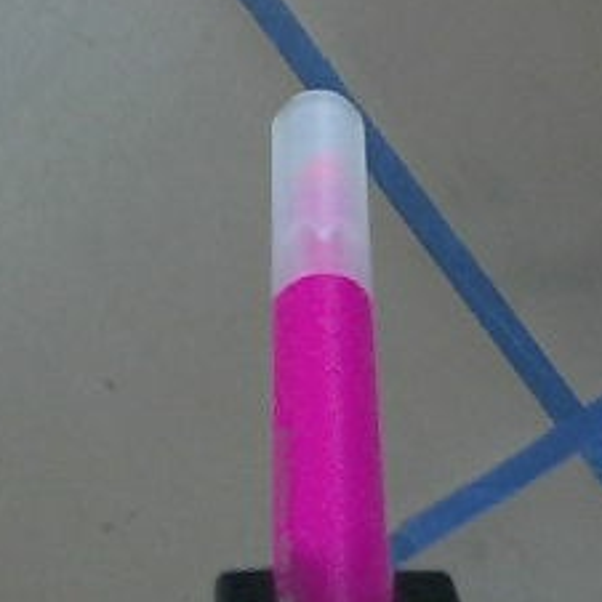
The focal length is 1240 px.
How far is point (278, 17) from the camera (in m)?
0.368
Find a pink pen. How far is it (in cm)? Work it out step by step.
Position in the image: (328, 467)
Opposite edges: (274, 470), (381, 464)
Size in pixels = √((381 − 274)² + (470 − 464)²) = 107 px
Real size ≈ 1.5 cm
Depth = focal length × real size ÷ size in pixels = 1240 × 1.5 ÷ 107 = 17.4 cm
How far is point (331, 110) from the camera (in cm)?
21.0
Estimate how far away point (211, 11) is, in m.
0.370
